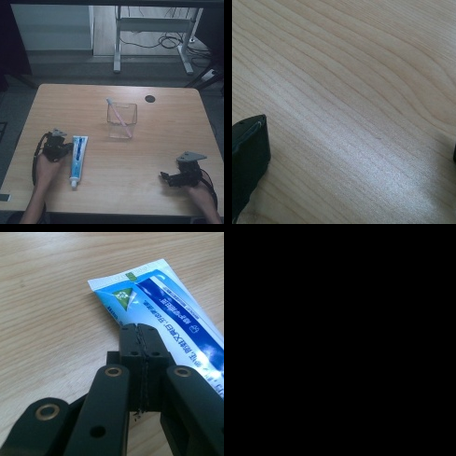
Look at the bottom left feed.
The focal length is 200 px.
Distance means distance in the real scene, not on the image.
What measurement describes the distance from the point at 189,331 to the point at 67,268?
0.094m

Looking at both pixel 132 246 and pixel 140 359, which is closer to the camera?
pixel 140 359

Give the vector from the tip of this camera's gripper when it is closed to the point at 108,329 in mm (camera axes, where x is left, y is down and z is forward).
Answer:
(18, -11, 17)

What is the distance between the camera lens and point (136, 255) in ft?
0.500

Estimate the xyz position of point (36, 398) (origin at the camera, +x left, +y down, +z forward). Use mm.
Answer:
(40, 29, 110)

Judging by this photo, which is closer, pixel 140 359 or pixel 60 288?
pixel 140 359

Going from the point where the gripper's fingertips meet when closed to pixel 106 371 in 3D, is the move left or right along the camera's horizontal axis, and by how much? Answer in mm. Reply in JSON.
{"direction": "left", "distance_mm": 18}

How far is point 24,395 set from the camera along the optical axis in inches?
4.35

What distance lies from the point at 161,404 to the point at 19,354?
3.30 inches

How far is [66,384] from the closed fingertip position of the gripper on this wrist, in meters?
0.046

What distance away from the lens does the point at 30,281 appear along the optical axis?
0.451 ft

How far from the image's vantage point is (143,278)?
128mm

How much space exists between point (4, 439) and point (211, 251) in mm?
192

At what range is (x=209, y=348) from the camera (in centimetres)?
10.3

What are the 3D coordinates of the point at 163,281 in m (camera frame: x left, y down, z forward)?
(-0.033, -0.040, 0.127)

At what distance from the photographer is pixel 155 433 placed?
10.7 cm

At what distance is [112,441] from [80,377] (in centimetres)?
7.1

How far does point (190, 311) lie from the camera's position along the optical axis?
0.116 meters

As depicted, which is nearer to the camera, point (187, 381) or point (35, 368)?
point (187, 381)

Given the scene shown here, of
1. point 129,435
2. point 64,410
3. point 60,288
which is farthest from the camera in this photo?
point 60,288

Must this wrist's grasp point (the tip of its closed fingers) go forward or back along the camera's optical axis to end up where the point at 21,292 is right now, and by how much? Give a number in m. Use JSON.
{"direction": "forward", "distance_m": 0.023}

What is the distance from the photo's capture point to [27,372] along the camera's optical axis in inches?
4.52

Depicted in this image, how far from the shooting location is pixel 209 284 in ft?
0.483

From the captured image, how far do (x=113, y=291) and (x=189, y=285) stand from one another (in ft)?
0.200

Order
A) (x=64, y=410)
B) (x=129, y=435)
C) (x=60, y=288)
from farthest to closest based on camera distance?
1. (x=60, y=288)
2. (x=129, y=435)
3. (x=64, y=410)

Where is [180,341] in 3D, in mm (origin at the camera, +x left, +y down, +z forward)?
(-35, -1, 101)

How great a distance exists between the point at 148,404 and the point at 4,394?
7.7 cm
